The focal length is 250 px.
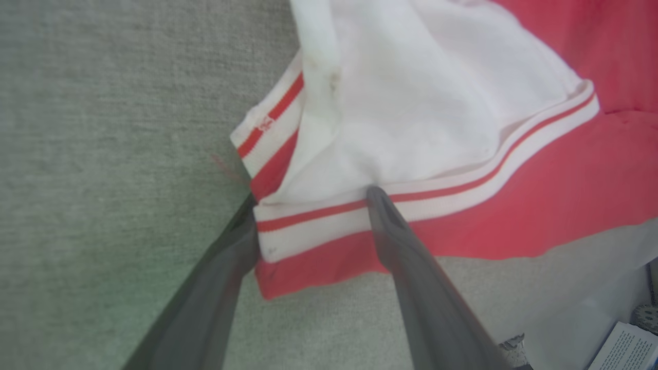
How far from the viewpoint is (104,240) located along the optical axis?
0.260ft

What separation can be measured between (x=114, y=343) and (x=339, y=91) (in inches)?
4.86

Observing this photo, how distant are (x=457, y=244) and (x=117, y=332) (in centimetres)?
15.9

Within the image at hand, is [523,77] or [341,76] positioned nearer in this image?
[341,76]

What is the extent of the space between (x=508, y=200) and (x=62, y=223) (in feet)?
0.650

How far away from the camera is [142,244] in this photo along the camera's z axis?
83 millimetres

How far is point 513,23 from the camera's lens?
0.351ft

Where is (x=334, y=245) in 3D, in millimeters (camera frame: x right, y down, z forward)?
(3, 30, 107)

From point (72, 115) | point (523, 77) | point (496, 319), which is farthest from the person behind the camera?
point (496, 319)

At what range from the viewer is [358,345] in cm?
13.6

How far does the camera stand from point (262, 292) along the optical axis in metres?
0.105

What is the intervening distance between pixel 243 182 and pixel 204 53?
0.043 meters

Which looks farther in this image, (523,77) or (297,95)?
(523,77)

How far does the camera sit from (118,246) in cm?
8.1

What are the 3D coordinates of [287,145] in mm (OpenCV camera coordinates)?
(-14, -11, 91)

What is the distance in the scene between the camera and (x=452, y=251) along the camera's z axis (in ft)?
0.458

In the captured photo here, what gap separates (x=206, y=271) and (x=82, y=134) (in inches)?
2.18

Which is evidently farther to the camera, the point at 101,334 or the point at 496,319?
the point at 496,319

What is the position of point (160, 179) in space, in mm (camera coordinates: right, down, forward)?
(-54, 1, 81)

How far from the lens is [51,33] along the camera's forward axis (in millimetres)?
65

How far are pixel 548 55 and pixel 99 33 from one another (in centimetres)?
18.2

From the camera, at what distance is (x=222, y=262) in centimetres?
6.9

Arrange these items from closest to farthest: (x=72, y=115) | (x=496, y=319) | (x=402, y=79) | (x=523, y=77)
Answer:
(x=72, y=115) → (x=402, y=79) → (x=523, y=77) → (x=496, y=319)
